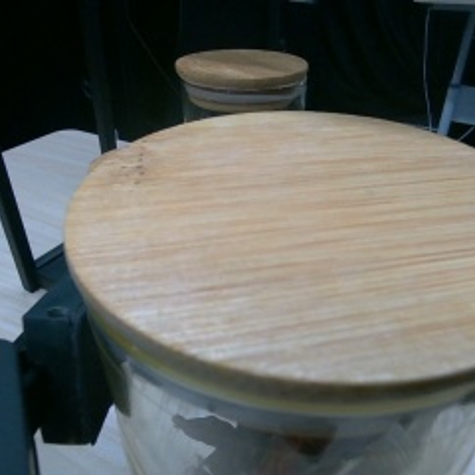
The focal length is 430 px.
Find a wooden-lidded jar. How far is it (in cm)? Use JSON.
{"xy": [238, 82], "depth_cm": 19.6}
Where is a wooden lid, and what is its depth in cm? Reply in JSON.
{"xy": [323, 262], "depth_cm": 6.0}
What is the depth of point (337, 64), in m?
2.070
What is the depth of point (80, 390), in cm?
7.7
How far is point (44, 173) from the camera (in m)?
0.501
